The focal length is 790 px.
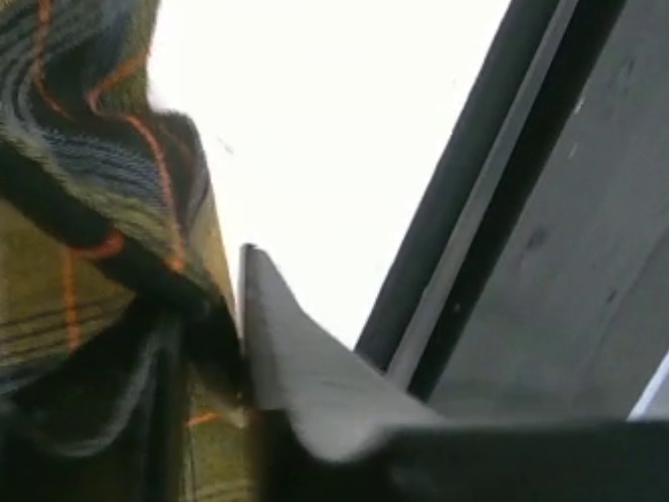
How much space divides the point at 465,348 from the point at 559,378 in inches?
2.17

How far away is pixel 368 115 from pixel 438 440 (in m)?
0.17

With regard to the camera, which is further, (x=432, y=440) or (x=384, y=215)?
(x=384, y=215)

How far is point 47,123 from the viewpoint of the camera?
0.408 feet

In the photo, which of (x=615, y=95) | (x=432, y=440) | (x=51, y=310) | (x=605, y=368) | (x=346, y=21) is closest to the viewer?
(x=432, y=440)

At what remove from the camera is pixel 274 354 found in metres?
0.10

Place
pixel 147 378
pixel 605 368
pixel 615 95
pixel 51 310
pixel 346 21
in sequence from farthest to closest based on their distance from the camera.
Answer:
pixel 605 368 → pixel 615 95 → pixel 346 21 → pixel 51 310 → pixel 147 378

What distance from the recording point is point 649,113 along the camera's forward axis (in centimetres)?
25.4

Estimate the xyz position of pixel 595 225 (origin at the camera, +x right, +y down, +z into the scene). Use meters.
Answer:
(0.084, -0.009, 0.271)

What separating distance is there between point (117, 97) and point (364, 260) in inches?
3.93

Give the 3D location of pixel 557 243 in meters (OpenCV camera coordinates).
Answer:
(0.071, -0.003, 0.266)

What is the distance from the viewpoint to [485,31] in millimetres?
206

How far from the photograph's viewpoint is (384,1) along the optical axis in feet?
0.60

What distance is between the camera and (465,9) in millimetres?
198

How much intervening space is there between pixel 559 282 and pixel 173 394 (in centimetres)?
19.8

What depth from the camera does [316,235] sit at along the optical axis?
212 millimetres

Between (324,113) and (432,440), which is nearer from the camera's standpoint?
(432,440)

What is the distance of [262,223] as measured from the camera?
199mm

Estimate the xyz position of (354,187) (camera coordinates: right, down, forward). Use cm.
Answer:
(0.5, -1.7, 21.0)

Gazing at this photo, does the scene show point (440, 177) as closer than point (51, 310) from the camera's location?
No

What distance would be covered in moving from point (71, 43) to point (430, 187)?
0.12m

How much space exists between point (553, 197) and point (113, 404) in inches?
7.83

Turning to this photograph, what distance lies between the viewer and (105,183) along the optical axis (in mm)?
124
